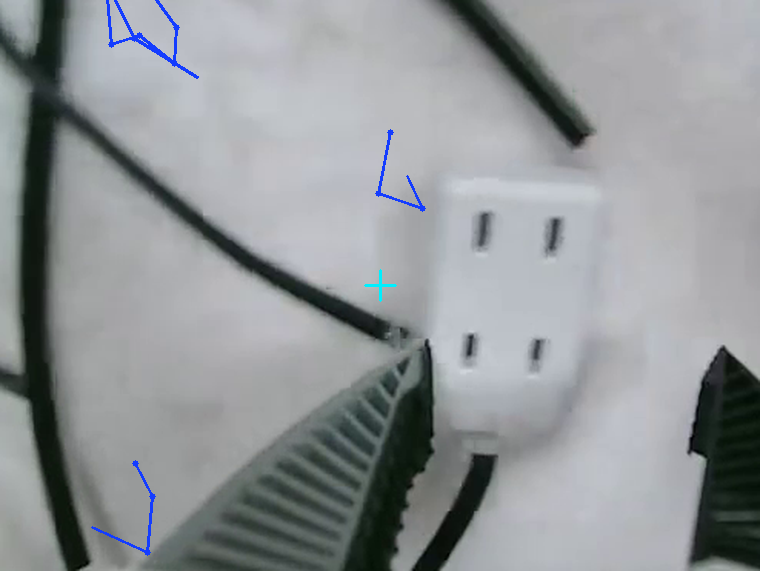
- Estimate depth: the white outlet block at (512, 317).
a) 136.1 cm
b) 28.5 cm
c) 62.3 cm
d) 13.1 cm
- d
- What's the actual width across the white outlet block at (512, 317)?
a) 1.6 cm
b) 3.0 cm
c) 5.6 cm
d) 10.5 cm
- b
